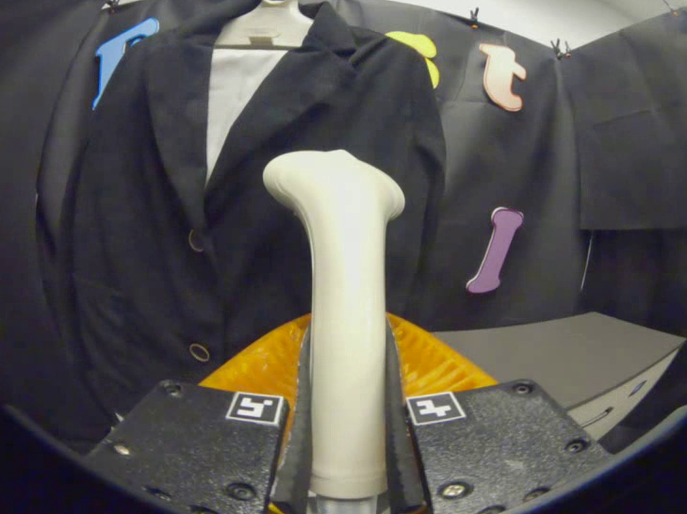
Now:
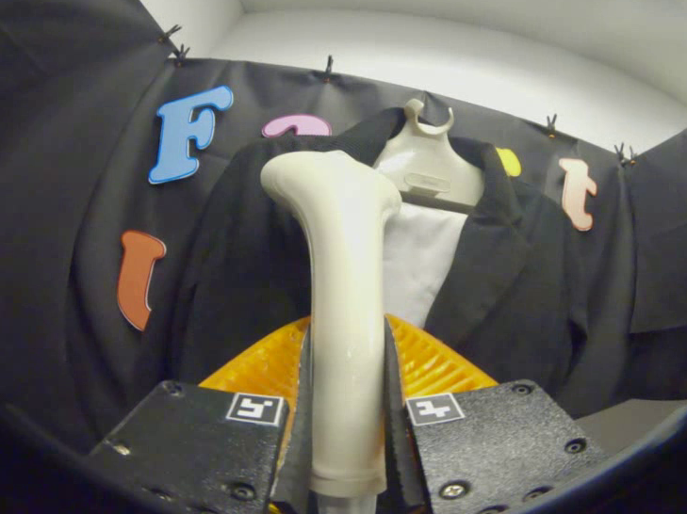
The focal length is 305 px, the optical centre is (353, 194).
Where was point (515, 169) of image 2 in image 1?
[429, 52]
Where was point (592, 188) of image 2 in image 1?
[520, 73]
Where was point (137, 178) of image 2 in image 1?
[83, 110]
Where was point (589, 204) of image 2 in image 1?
[517, 87]
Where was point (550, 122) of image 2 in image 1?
[473, 15]
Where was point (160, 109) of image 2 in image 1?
[98, 50]
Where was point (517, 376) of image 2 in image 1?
hidden
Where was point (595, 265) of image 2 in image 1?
[530, 151]
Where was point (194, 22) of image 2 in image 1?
out of view
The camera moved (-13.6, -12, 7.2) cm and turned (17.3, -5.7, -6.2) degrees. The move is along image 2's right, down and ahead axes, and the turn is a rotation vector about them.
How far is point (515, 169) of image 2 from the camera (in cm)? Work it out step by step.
Match in image 1: (429, 52)
Lens distortion: too large to triangulate
Depth by eye ≈ 85.7 cm
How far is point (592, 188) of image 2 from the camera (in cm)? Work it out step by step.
Match in image 1: (520, 73)
Lens distortion: too large to triangulate
Depth by eye ≈ 83.4 cm
